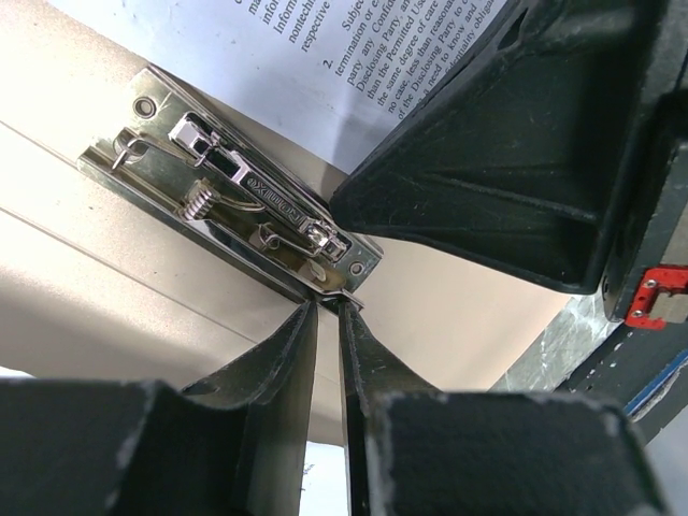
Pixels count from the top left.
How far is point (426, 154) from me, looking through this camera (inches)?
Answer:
4.3 in
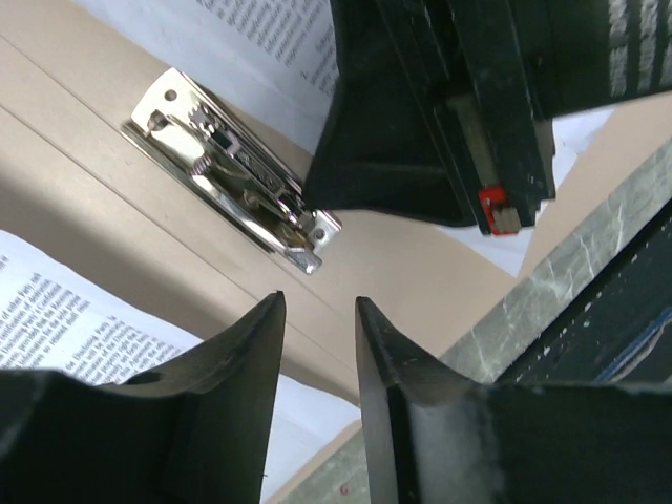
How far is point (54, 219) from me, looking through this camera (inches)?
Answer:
6.6 in
